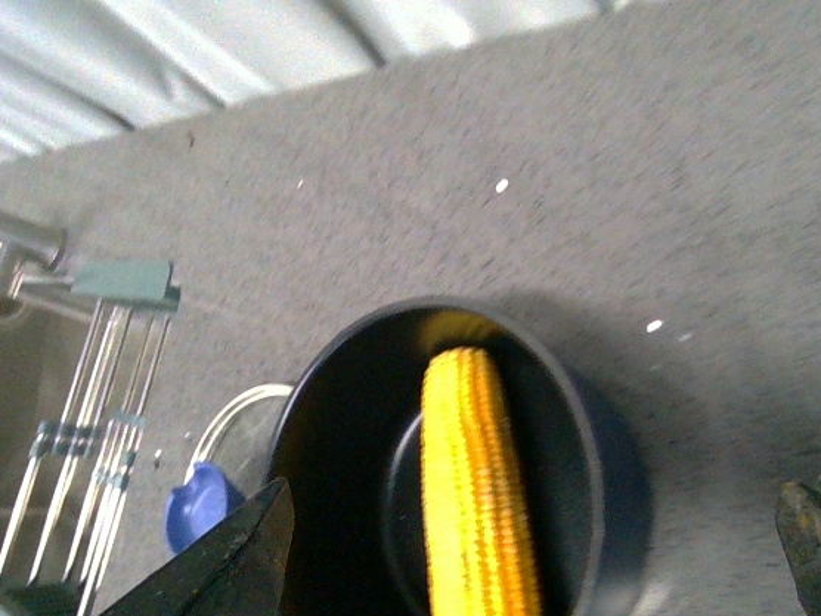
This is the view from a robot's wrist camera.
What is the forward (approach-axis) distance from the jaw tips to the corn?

roughly 103 mm

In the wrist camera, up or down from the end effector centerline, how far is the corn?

down by 130 mm

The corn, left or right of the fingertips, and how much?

left by 5 mm

